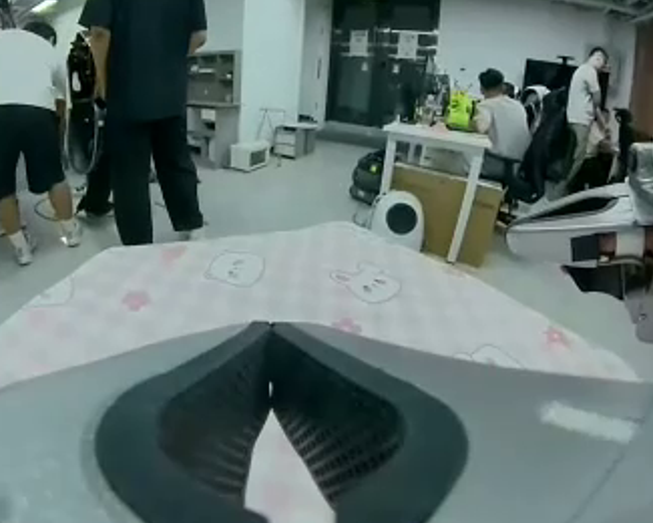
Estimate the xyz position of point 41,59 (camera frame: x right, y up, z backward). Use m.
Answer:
(-1.424, 0.939, -0.860)

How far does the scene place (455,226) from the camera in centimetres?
187.3

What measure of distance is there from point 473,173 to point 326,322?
1.62 m

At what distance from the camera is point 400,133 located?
1618 mm

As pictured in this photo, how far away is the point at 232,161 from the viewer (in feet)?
9.87

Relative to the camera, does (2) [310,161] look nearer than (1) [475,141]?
No

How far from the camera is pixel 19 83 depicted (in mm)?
812

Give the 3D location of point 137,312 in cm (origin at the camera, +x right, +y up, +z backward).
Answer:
(-20.2, -6.6, -30.0)

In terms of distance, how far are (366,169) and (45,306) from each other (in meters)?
2.48

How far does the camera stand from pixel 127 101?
95.9 centimetres

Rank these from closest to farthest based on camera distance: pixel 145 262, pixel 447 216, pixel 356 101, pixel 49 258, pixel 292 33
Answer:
pixel 145 262 < pixel 49 258 < pixel 447 216 < pixel 292 33 < pixel 356 101

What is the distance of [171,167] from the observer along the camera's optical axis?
4.451 ft

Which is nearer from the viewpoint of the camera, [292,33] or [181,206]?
[181,206]

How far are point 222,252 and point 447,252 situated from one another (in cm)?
179.3

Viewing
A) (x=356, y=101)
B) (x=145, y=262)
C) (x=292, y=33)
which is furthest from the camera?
(x=356, y=101)

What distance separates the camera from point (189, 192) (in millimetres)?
1482

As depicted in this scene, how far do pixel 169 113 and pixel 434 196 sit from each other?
156.5 cm

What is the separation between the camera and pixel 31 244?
4.219ft

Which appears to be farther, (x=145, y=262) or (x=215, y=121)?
(x=215, y=121)

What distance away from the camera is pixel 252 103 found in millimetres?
3042

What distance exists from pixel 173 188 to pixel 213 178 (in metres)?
1.42

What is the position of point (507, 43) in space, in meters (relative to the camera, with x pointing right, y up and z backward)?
(2.798, 2.887, -3.438)

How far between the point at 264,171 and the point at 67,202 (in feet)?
6.74
